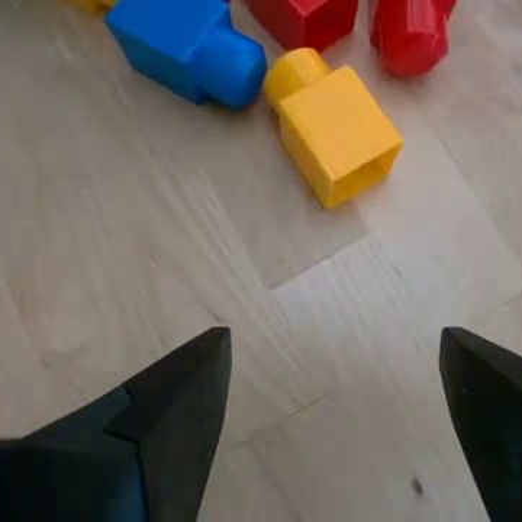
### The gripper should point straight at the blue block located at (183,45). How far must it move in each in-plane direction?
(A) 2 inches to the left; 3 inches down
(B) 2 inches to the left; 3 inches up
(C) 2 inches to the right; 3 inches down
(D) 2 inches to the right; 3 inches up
(B) 2 inches to the left; 3 inches up

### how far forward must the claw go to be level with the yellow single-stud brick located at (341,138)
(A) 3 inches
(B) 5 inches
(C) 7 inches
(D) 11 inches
(A) 3 inches

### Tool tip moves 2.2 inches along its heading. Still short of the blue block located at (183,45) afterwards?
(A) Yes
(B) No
(A) Yes

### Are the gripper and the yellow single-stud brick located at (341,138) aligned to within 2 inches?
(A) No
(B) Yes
(B) Yes

